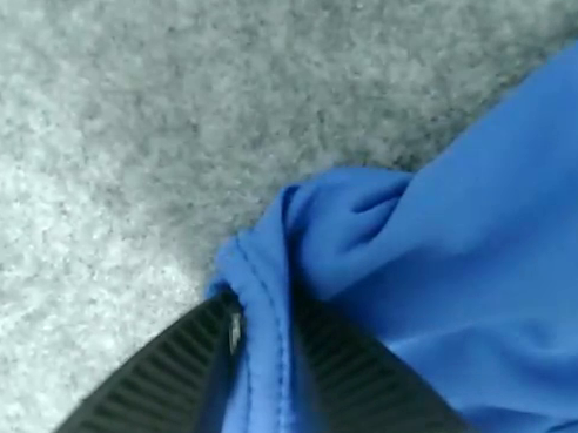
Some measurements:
Prompt: Pixel (216, 254) — depth (centimeters)?
Response: Around 11.5 centimetres

Prompt: Find the depth of pixel (98, 72). Give it in centimeters.
Response: Around 9.8 centimetres

Prompt: i need the depth for pixel (111, 134)
Give it in centimeters.
Response: Around 10.3 centimetres

Prompt: How far into the scene is pixel (309, 123), counting from the camera (centimeters)?
Response: Around 10.3 centimetres

Prompt: How far off is pixel (161, 135) from whoever took this picture (centimeters)?
Response: Around 10.3 centimetres

Prompt: How far is pixel (20, 304) from where the picture was taken (centimeters)?
Response: Around 11.8 centimetres

Prompt: Checking: how far is pixel (266, 97) from my camera right now (centimeters)?
Response: Around 10.1 centimetres

